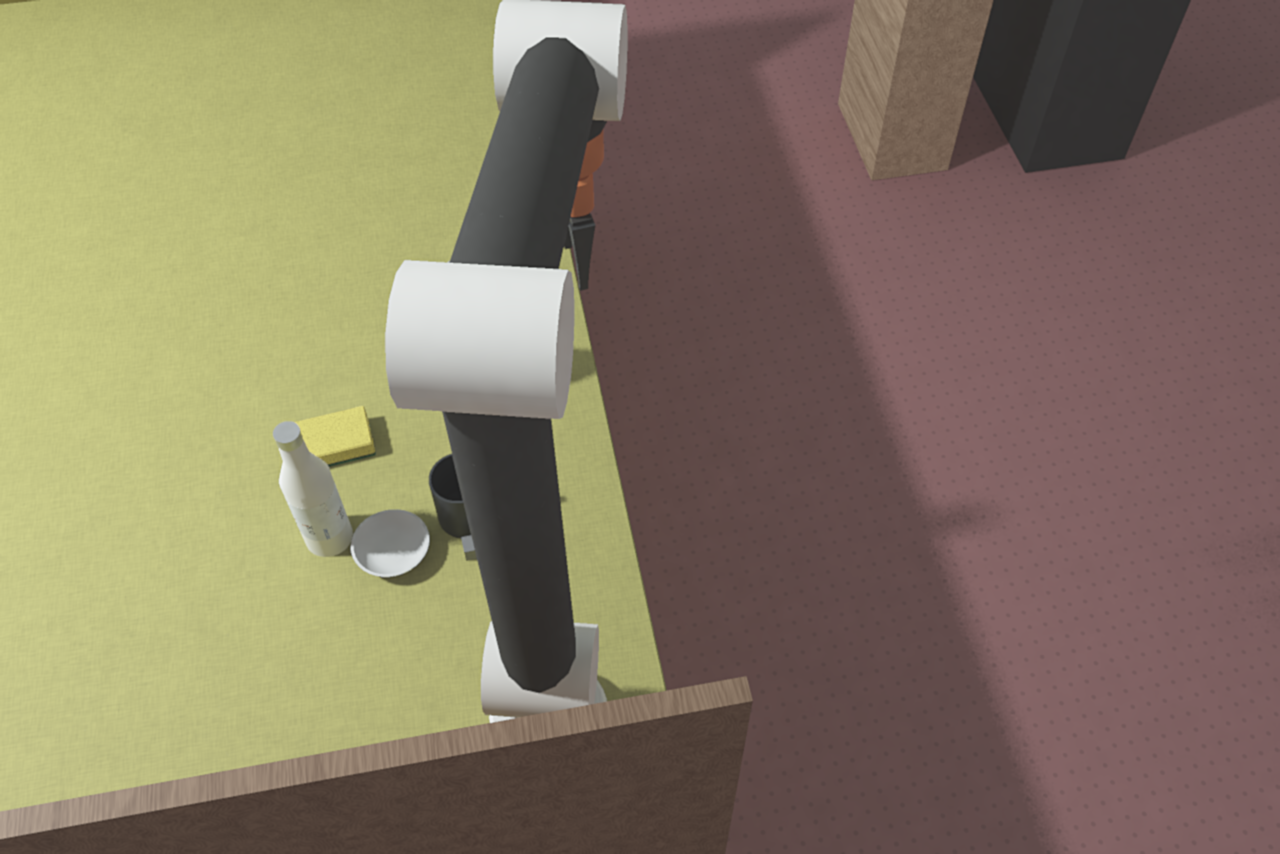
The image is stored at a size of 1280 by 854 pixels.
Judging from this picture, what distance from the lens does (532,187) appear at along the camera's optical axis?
2.992 feet

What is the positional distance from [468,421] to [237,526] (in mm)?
833

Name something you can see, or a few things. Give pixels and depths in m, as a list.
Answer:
- bowl (390, 542): 1.555 m
- bottle (311, 494): 1.436 m

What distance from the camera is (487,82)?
209.0 cm

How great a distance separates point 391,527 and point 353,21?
1.08 metres

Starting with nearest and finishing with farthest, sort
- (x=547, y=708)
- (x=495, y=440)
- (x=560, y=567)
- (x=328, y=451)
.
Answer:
(x=495, y=440), (x=560, y=567), (x=547, y=708), (x=328, y=451)

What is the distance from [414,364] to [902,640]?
1591 millimetres

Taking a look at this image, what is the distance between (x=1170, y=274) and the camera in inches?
106.91

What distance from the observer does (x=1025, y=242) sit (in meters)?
2.77

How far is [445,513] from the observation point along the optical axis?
1.52 meters

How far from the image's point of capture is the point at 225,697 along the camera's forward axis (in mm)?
1438

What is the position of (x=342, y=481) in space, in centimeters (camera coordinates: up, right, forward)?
(-7.2, -39.4, 161.4)

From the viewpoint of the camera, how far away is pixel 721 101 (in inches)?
120.56

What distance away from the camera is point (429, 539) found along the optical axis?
5.126 feet

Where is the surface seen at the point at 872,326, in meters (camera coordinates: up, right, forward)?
(0.217, 0.501, 2.630)

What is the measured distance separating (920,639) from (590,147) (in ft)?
4.35

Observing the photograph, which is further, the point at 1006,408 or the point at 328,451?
the point at 1006,408

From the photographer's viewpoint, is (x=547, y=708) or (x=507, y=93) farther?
(x=547, y=708)
